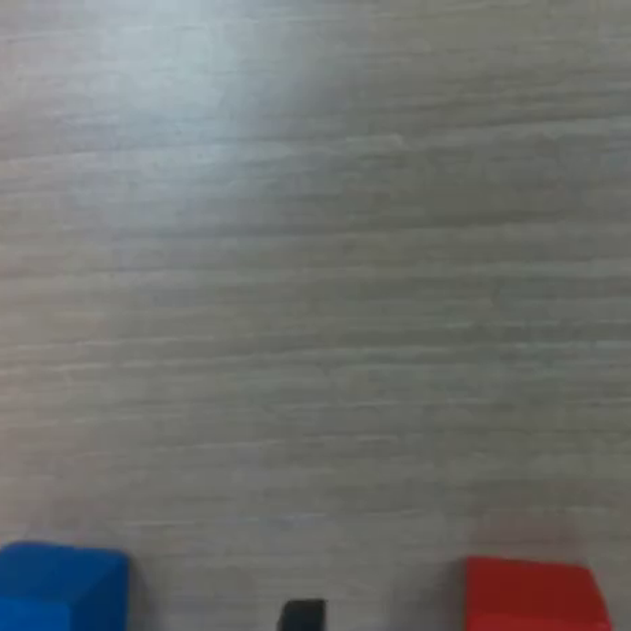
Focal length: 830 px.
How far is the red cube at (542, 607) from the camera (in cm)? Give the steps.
Actual size: about 2.5 cm
Opposite edges: (466, 607), (605, 607)
Size in the image = 605 - 466 = 139 px
Depth = focal length * actual size / size in the image = 830 * 2.5 / 139 = 14.9 cm
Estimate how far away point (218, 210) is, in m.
0.167
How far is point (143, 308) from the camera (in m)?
0.171
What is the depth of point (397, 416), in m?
0.170
